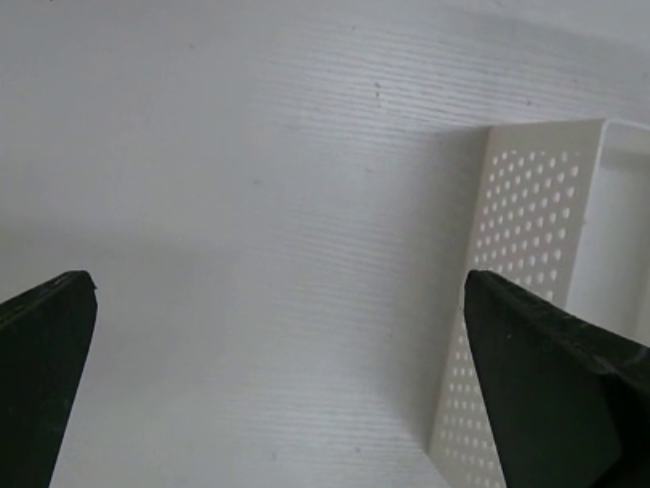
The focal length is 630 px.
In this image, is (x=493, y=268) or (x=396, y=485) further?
(x=396, y=485)

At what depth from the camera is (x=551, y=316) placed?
0.111 m

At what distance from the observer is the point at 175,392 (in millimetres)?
337

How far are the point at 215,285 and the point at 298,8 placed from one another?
0.497 ft

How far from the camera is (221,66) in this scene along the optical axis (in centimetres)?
31.6

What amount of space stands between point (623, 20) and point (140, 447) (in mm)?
361

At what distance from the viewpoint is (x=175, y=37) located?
309 millimetres

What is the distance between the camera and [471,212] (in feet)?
1.168

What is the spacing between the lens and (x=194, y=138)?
319 mm

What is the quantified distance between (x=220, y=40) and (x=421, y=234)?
0.150m

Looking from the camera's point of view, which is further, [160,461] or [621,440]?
[160,461]

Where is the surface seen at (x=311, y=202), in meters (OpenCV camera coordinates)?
(-0.008, -0.023, 0.337)

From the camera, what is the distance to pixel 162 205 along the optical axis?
0.321 metres

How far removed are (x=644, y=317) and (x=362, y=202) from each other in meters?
0.188

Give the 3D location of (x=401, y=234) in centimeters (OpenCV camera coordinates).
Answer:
(4.2, -0.6, 35.0)

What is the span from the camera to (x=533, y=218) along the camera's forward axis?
295mm

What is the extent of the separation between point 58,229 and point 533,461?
0.877ft

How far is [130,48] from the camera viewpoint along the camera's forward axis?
0.306m

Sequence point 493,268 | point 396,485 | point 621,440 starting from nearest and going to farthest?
point 621,440, point 493,268, point 396,485

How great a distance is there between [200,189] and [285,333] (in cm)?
9.1

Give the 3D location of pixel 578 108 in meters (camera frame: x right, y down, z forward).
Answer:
(0.145, -0.078, 0.360)

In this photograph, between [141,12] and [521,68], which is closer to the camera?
[141,12]

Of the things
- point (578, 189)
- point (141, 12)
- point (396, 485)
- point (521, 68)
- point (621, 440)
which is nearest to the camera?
point (621, 440)
